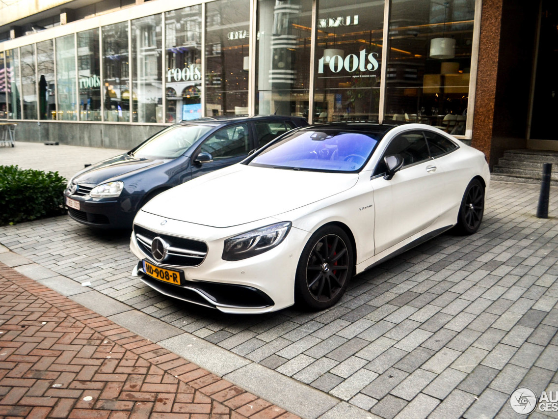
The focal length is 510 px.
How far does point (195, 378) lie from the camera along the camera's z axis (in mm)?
3322

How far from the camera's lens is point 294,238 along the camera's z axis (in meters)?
3.97

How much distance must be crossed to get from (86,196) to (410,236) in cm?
412

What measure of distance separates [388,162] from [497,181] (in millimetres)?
7562

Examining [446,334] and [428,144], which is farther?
[428,144]

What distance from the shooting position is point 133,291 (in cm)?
496

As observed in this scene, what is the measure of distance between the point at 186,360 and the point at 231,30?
15.2 meters

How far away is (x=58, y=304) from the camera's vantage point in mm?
4596

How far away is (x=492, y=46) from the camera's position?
446 inches

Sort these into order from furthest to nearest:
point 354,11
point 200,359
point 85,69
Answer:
point 85,69
point 354,11
point 200,359

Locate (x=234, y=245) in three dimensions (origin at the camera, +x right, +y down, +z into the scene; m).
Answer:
(-0.35, 0.28, 3.92)

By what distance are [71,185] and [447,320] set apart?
17.2 feet

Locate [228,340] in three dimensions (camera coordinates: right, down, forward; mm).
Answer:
(-386, 1006, 3908)

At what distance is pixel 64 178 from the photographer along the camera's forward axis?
855 cm

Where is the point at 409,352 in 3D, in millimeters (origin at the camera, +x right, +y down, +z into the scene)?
(924, 1019, 3635)

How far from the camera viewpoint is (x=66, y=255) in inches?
245

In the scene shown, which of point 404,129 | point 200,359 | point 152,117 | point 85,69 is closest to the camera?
point 200,359

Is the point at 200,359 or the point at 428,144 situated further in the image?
the point at 428,144

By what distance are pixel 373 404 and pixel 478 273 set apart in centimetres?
278

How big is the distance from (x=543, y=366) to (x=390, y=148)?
8.39ft

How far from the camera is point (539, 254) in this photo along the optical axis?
5973mm

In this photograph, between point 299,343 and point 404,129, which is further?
point 404,129

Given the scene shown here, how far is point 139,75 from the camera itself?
2050 centimetres
